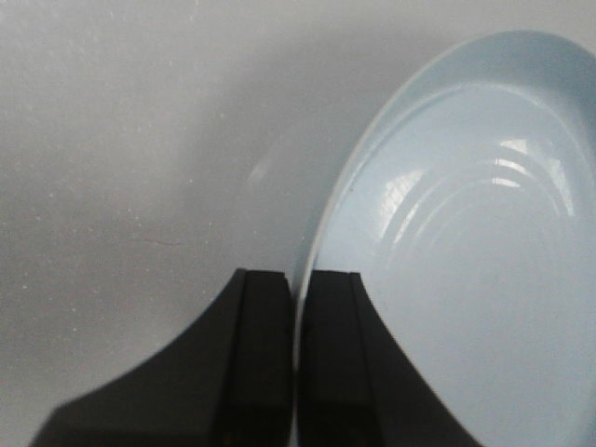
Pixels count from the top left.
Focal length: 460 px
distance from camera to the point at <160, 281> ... 0.15 m
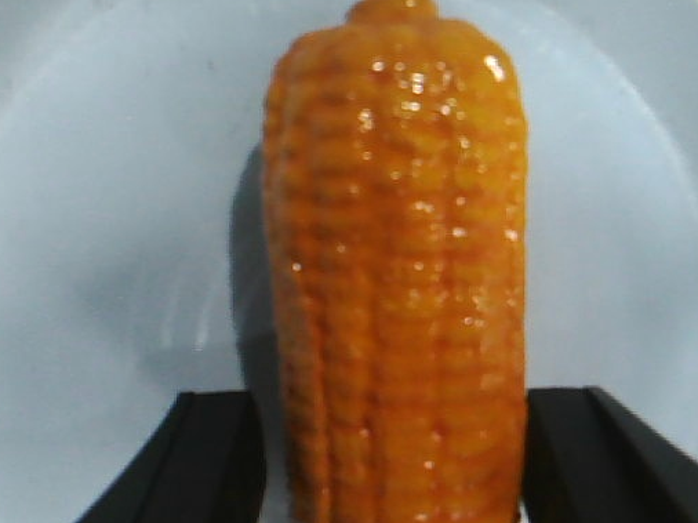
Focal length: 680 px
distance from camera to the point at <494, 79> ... 0.10 m
